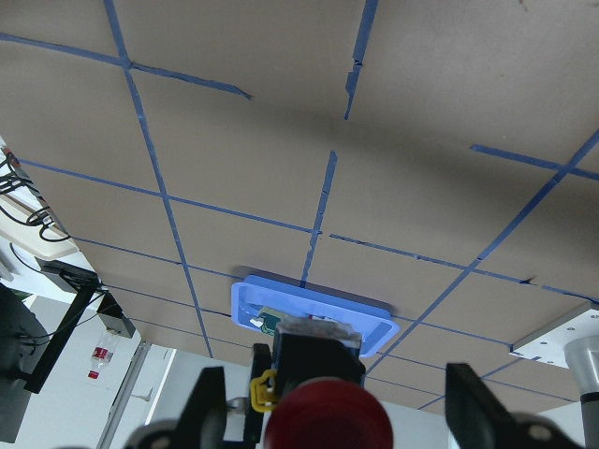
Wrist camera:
The offset in depth of pixel (x=554, y=361) relative to pixel (x=463, y=48) is 47 cm.
The offset in depth of pixel (x=197, y=342) relative to pixel (x=84, y=76) is 86 cm.
Along the optical axis, pixel (x=414, y=177) is offset behind pixel (x=211, y=387) by 38 cm.
The z-distance from the camera to pixel (x=114, y=282) is 104 cm.
The estimated distance from pixel (x=197, y=342) to pixel (x=463, y=48) is 120 cm.
The vector from pixel (x=84, y=76) to pixel (x=414, y=177) has a length of 39 cm.
